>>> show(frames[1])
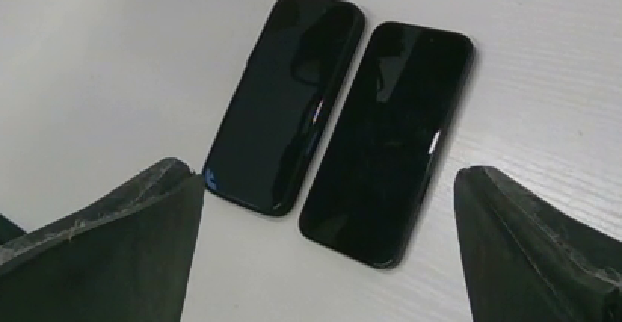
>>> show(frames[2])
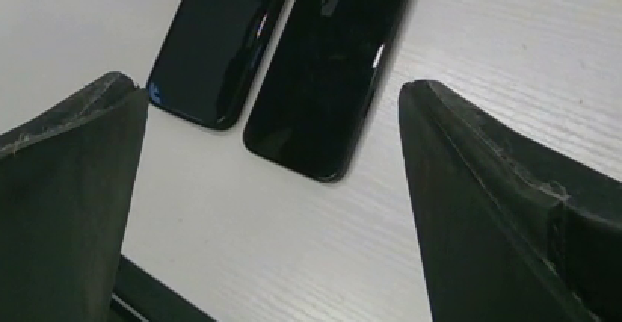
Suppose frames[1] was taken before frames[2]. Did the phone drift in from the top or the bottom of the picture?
the bottom
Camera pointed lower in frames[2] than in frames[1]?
yes
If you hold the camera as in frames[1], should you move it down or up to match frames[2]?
down
